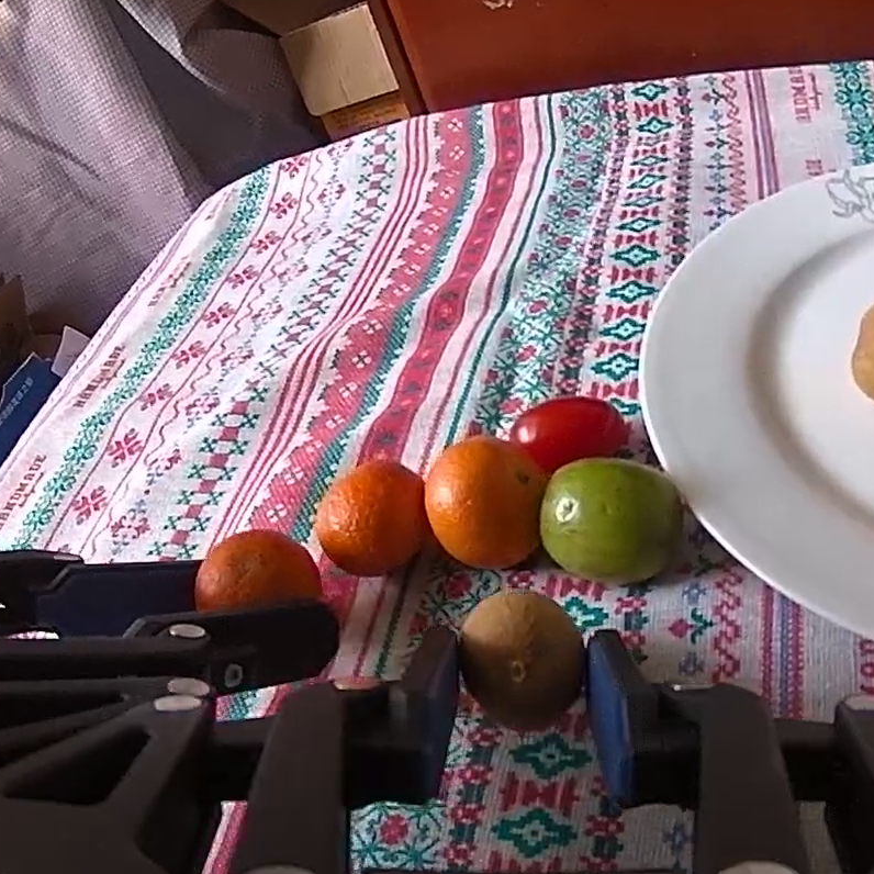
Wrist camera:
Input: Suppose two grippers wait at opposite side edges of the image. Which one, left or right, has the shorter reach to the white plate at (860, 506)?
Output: Right
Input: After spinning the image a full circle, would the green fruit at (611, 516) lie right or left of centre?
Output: Right
